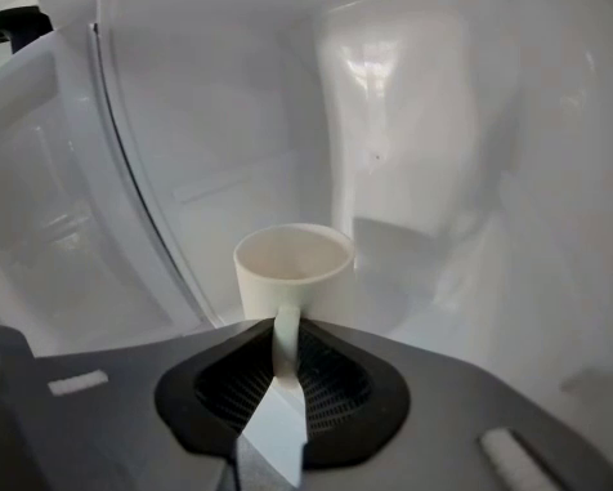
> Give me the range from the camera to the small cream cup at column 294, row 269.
It's 5.5 in away.
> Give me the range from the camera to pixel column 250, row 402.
It's 3.2 in away.
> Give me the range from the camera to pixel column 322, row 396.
It's 3.2 in away.
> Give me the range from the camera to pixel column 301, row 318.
It's 4.2 in away.
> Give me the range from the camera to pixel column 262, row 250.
It's 5.2 in away.
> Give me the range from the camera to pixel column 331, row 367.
It's 3.1 in away.
